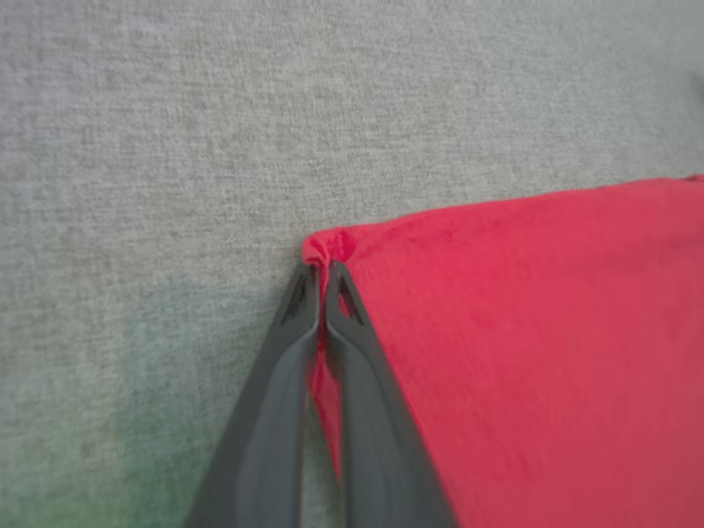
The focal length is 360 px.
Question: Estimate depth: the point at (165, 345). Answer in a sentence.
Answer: The depth of the point at (165, 345) is 7.6 centimeters.

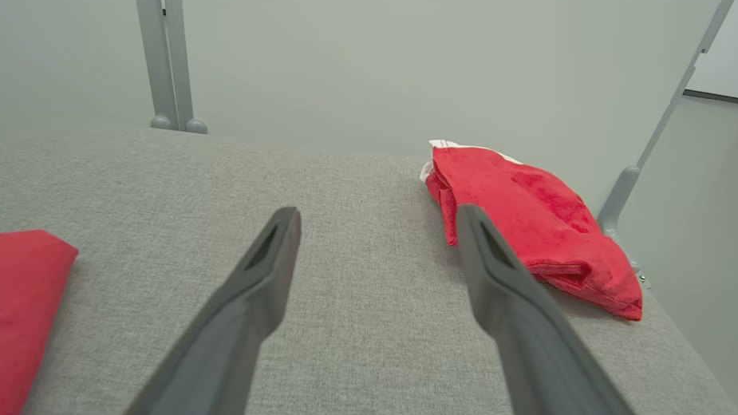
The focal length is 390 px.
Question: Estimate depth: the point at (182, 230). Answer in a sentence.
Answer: The depth of the point at (182, 230) is 29.2 centimeters.

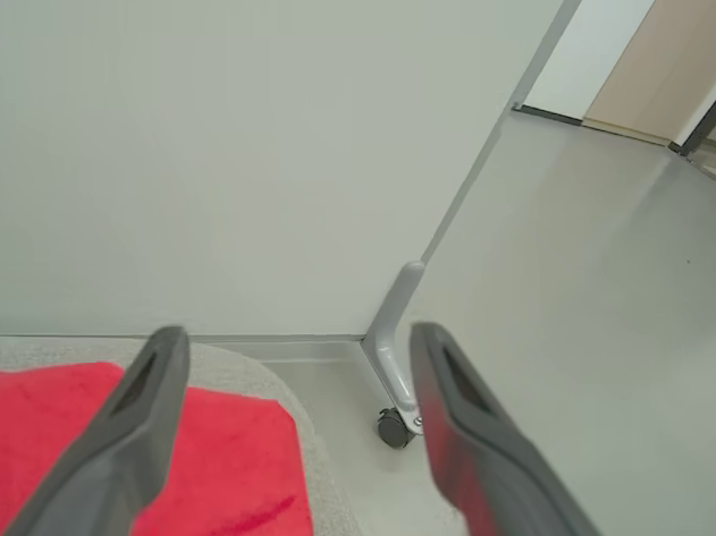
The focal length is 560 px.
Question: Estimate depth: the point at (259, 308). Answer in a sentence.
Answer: The depth of the point at (259, 308) is 85.8 centimeters.

